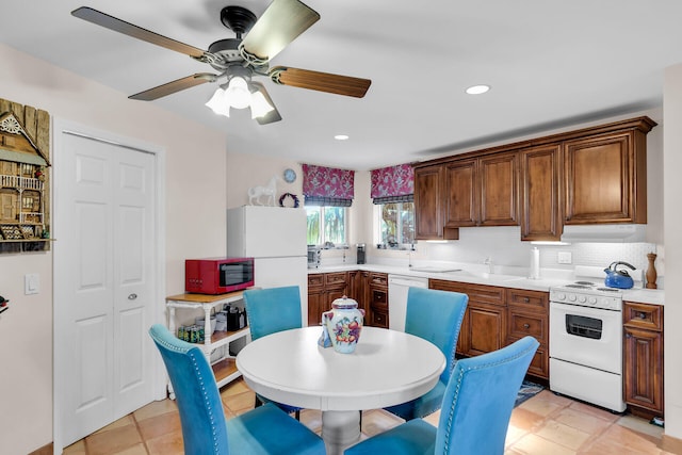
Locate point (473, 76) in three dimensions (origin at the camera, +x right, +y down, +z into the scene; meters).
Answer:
(0.85, -0.97, 2.36)

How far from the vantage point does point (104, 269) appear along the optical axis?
103 inches

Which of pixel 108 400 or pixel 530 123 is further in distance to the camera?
pixel 530 123

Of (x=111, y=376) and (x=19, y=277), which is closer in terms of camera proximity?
(x=19, y=277)

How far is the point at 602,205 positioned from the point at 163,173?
3.59 meters

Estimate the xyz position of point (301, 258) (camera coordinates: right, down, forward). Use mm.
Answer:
(-449, 347, 4133)

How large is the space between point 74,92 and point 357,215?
404cm

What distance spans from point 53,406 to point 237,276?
4.74 feet

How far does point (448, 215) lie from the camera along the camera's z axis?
423 cm

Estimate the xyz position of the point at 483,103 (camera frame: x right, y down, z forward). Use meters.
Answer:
(1.11, -0.96, 2.87)

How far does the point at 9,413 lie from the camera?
201 cm

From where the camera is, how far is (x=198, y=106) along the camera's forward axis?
291cm

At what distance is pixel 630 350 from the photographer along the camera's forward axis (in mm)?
2652

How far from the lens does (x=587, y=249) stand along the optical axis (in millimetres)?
3367

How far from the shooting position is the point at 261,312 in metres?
2.44

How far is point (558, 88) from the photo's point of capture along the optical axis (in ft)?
8.42

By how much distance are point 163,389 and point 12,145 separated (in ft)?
6.73

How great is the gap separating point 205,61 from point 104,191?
153cm

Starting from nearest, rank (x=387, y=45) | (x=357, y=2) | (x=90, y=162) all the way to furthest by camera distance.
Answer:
1. (x=357, y=2)
2. (x=387, y=45)
3. (x=90, y=162)

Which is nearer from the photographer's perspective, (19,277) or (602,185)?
(19,277)

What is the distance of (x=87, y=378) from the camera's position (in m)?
2.49

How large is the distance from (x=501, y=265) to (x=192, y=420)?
3.58 metres

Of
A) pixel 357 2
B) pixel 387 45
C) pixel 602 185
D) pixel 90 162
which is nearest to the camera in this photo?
pixel 357 2
